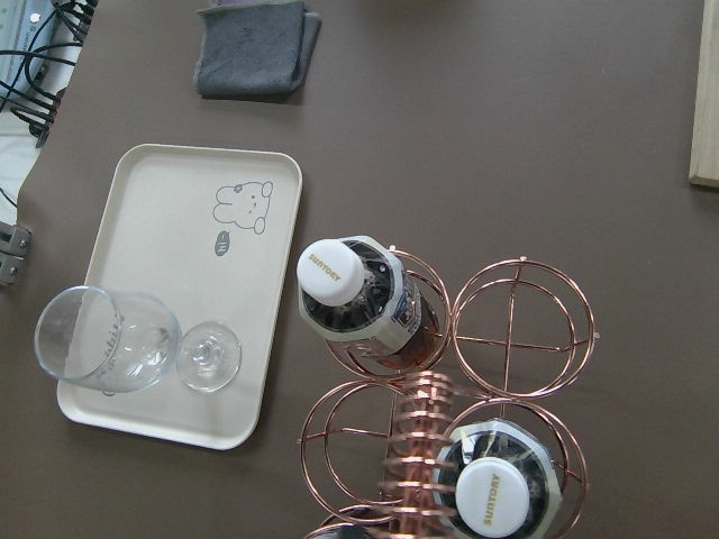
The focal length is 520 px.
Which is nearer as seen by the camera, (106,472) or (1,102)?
(106,472)

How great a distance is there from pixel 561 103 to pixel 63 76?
0.684 m

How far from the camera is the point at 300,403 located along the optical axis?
50.3cm

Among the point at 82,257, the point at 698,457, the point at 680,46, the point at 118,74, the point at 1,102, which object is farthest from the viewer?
the point at 1,102

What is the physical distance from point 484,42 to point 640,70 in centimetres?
15.9

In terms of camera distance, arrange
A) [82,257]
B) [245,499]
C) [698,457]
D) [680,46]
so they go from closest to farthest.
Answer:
[698,457], [245,499], [680,46], [82,257]

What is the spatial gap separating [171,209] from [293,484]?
12.49 inches

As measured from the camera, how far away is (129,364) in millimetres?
358

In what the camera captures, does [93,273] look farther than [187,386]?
Yes

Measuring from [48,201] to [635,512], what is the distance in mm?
677

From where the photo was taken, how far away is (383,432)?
48.3cm

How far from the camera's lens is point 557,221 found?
50.2cm

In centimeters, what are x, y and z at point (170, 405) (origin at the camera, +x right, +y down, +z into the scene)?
(-19.0, 13.3, 52.3)

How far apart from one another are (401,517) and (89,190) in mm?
510

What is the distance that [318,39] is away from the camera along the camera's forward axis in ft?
1.963

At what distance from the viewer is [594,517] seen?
43.8 centimetres

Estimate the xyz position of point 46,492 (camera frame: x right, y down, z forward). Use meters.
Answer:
(-0.316, 0.222, 0.524)

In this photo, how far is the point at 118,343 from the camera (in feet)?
1.117

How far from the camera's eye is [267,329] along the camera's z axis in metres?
0.523

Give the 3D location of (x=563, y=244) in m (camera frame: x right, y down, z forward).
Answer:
(0.193, -0.027, 0.497)

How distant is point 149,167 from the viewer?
593mm

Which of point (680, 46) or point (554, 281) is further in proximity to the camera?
point (680, 46)

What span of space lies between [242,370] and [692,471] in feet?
1.343
